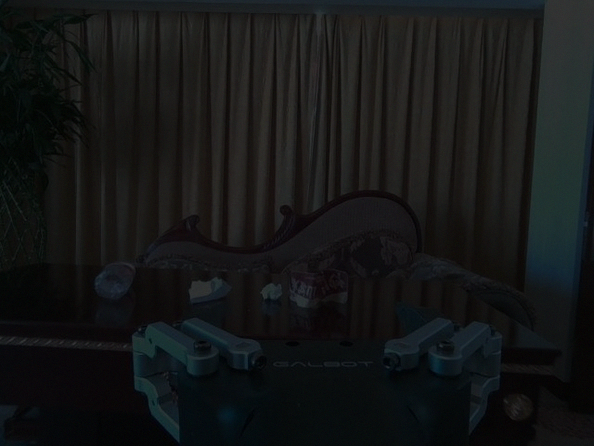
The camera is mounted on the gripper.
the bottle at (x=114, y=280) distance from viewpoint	0.70 m.
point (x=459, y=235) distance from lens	2.72 m.
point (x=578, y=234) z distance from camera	1.83 m.
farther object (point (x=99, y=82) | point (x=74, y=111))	Point (x=99, y=82).
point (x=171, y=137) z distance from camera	2.71 m.
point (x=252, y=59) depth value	2.66 m.
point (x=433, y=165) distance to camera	2.71 m.
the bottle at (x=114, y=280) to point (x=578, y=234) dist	2.12 m.
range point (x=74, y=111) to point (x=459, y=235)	2.74 m.
